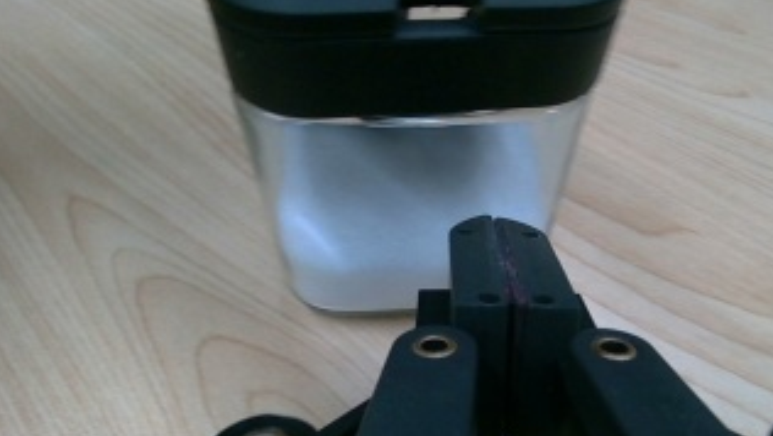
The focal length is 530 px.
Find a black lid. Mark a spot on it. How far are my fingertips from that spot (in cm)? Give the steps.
Where the fingertips would meet: at (490, 285), depth ≈ 11.2 cm
Black lid: at (333, 55), depth ≈ 8.2 cm
Ahead = object depth - fingertip depth = 8.2 - 11.2 = -3.0 cm
Right of the fingertips ≈ -2.7 cm
Down from the fingertips ≈ -3.8 cm
Straight-line distance = sqrt(ahead^2 + right^2 + down^2) = sqrt((-3.0)^2 + (-2.7)^2 + (-3.8)^2) = 5.5 cm
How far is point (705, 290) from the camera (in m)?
0.156
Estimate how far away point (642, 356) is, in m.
0.072
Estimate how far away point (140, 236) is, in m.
0.158
